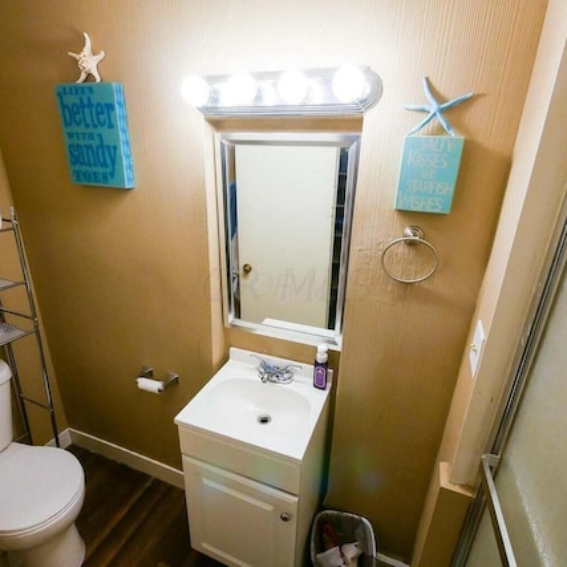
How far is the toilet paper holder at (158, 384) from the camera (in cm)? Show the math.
Edges: (138, 374), (177, 383)
Physical span ≈ 18.6 cm
Apparent span = √((177 − 138)² + (383 − 374)²) = 40 px
Focal length ≈ 350 px
Depth = focal length × physical span / apparent span = 350 × 18.6 / 40 = 162.8 cm
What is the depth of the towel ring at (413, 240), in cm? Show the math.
Edges: (388, 277), (428, 241)
Physical span ≈ 16.7 cm
Apparent span = √((428 − 388)² + (277 − 241)²) = 54 px
Depth = focal length × physical span / apparent span = 350 × 16.7 / 54 = 108.2 cm
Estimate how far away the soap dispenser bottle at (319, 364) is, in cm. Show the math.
Edges: (322, 344), (319, 389)
Physical span ≈ 17.6 cm
Apparent span = √((322 − 319)² + (389 − 344)²) = 45 px
Depth = focal length × physical span / apparent span = 350 × 17.6 / 45 = 136.9 cm
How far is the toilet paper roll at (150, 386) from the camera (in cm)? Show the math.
Edges: (136, 382), (164, 388)
Physical span ≈ 13.0 cm
Apparent span = √((164 − 136)² + (388 − 382)²) = 29 px
Depth = focal length × physical span / apparent span = 350 × 13.0 / 29 = 156.9 cm
